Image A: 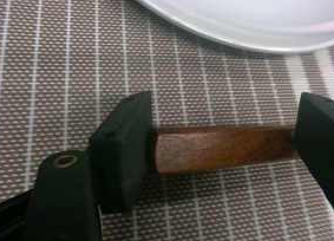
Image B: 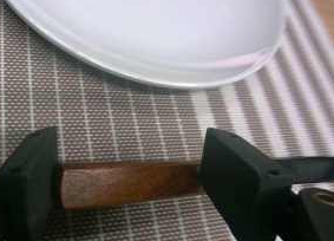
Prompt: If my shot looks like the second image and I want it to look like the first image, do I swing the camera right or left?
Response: left

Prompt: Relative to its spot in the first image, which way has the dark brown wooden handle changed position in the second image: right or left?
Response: left

